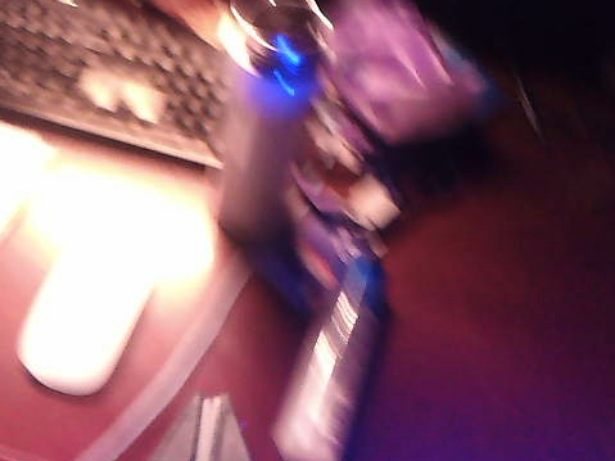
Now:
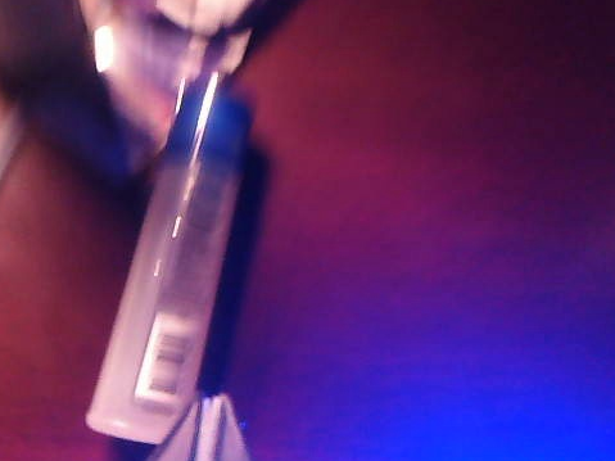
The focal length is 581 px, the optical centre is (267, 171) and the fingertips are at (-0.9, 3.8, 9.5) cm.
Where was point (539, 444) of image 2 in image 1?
out of view
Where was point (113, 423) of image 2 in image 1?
[306, 449]
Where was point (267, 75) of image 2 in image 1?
[402, 263]
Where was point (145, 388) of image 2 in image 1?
[326, 432]
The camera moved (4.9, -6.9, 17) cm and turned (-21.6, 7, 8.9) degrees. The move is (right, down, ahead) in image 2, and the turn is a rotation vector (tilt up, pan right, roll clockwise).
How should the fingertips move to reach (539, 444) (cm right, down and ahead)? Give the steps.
Same point in image 1: out of view, so can't triangulate
Estimated depth ≈ 26.7 cm
Right of the camera = (x - centre x) * depth / focal length = (539 - 267) * 26.7 / 581 = 12.5 cm
Down from the camera = (y - centre y) * depth / focal length = (444 - 171) * 26.7 / 581 = 12.5 cm
Offset = (right, down, depth) - fingertips = (12.5, 12.5, 26.7) - (-0.9, 3.8, 9.5) = (13.4, 8.7, 17.2) cm
Between the fingers? no
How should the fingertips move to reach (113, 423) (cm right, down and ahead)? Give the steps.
Same point in image 1: (306, 449)
Lens distortion: small
With the camera's turn undone = (306, 449) rotated by (21.6, -7, -8.9) degrees = (256, 208)
Disparity in y = 208 - 423 = -215 px
Pixels from centre = 208 - 171 = 37 px
Depth = (focal length * move down - pixels from centre * move ahead) / disparity = (581 * (-6.9) - 37 * 17) / (-215) = (-4008.9 - 629) / (-215) = -4637.9 / (-215) = 21.6 cm
Right of the camera = (x - centre x) * depth / focal length = (113 - 267) * 21.6 / 581 = -5.7 cm
Down from the camera = (y - centre y) * depth / focal length = (423 - 171) * 21.6 / 581 = 9.4 cm
Offset = (right, down, depth) - fingertips = (-5.7, 9.4, 21.6) - (-0.9, 3.8, 9.5) = (-4.8, 5.6, 12.1) cm
Between the fingers? no
